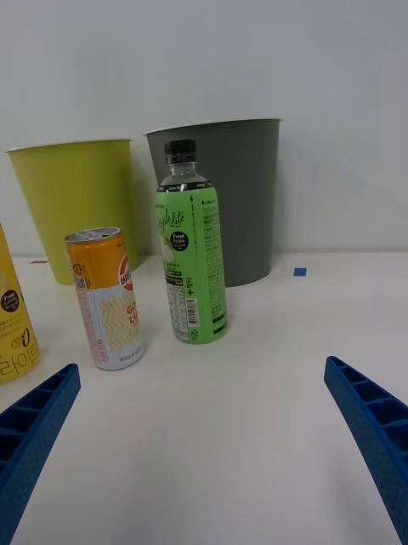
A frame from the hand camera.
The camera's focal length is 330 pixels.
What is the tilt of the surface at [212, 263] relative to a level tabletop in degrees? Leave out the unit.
90
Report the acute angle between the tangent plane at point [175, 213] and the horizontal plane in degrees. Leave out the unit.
87
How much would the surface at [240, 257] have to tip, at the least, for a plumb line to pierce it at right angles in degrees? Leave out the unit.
86
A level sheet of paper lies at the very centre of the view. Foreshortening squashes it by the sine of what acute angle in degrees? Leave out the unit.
20
